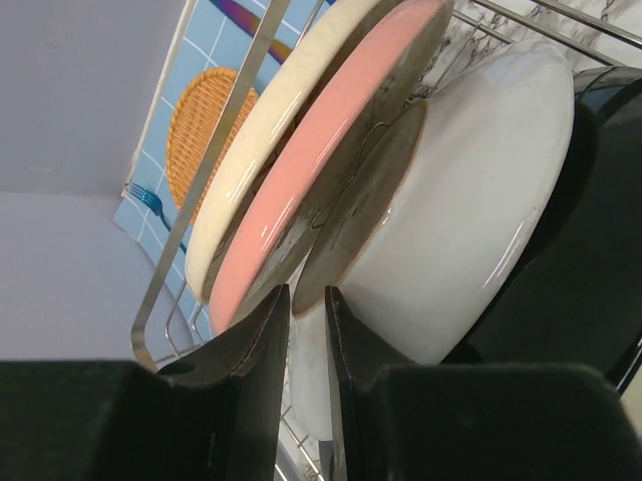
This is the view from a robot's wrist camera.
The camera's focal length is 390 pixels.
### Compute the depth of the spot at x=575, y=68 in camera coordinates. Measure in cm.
From the lens, the spot at x=575, y=68 is about 24.1 cm away.

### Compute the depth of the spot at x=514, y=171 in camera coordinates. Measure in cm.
From the lens, the spot at x=514, y=171 is about 12.4 cm away.

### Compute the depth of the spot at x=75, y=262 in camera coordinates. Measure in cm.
From the lens, the spot at x=75, y=262 is about 50.7 cm away.

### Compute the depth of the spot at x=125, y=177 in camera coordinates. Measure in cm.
From the lens, the spot at x=125, y=177 is about 63.7 cm away.

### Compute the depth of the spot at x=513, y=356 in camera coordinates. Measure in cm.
From the lens, the spot at x=513, y=356 is about 11.4 cm away.

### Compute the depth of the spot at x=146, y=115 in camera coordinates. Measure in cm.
From the lens, the spot at x=146, y=115 is about 58.3 cm away.

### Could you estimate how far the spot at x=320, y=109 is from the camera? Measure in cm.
The spot at x=320, y=109 has a depth from the camera of 12.4 cm.

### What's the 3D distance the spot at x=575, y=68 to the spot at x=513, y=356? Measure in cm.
A straight line from the spot at x=575, y=68 to the spot at x=513, y=356 would be 21.5 cm long.

